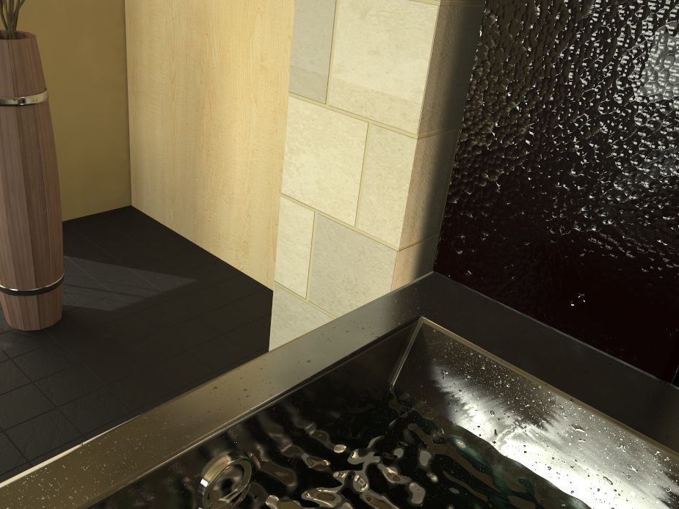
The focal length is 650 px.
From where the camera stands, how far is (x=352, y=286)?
1.89 m

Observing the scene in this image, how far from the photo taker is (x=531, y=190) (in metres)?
1.44

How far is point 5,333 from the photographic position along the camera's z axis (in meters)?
2.23

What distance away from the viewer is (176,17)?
2.63 metres

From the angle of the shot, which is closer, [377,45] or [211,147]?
[377,45]

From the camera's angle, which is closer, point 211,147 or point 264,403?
point 264,403

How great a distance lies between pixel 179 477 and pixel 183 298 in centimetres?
177

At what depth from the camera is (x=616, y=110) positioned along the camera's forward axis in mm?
1278

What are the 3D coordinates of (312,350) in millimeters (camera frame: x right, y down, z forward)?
(-43, 153, 1043)

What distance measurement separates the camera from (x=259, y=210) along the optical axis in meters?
2.60

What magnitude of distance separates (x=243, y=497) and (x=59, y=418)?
1.20 meters

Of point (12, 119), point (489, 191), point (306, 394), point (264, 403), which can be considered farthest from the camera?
point (12, 119)

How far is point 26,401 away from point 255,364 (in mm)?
1269

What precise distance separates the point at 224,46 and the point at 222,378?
183cm

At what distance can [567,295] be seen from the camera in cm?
145

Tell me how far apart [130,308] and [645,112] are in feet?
6.18

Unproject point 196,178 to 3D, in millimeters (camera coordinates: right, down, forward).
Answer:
(-625, -331, 2839)

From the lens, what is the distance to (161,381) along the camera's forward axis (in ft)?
6.86

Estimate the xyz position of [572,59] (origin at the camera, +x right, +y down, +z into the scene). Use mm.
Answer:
(469, -393, 1308)

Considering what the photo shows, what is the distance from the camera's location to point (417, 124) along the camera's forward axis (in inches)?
62.4

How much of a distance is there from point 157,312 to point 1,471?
85 cm

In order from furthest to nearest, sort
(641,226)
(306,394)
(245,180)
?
(245,180) → (641,226) → (306,394)

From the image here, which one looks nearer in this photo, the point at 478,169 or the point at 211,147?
the point at 478,169
